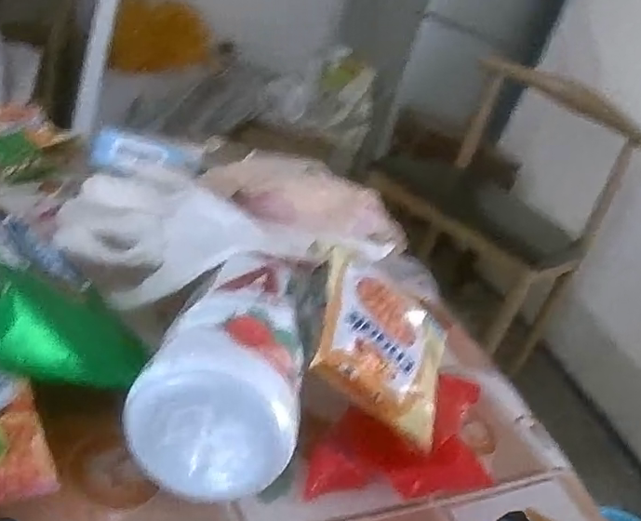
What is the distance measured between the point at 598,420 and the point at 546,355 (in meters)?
0.267

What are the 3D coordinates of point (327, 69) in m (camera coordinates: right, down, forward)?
(0.040, -0.745, 2.148)

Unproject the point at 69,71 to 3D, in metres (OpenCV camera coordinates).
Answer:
(-0.723, -0.595, 1.541)

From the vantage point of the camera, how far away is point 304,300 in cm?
29.3

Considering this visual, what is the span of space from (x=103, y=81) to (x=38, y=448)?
164.9cm

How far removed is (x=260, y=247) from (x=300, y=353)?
0.254ft

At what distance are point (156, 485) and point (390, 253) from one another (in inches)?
8.12

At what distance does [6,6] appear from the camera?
1540mm

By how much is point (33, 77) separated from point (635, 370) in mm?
1767

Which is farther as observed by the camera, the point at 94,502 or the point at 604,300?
the point at 604,300

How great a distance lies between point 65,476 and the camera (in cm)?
20.9

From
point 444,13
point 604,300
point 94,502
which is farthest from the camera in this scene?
point 444,13

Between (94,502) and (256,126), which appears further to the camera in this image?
(256,126)

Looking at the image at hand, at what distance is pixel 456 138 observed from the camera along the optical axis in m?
1.519

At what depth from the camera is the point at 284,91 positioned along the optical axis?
1.653 metres

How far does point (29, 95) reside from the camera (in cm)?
140.0

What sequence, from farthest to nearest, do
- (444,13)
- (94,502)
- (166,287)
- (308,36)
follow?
(308,36)
(444,13)
(166,287)
(94,502)

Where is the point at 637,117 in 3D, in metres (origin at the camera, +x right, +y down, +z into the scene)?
(0.906, -0.444, 1.437)

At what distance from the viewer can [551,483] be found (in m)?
0.308

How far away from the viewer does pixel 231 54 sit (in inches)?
81.30

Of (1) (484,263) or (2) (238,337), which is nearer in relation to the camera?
(2) (238,337)

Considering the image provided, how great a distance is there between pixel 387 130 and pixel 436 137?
44.0 cm

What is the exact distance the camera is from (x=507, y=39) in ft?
6.185
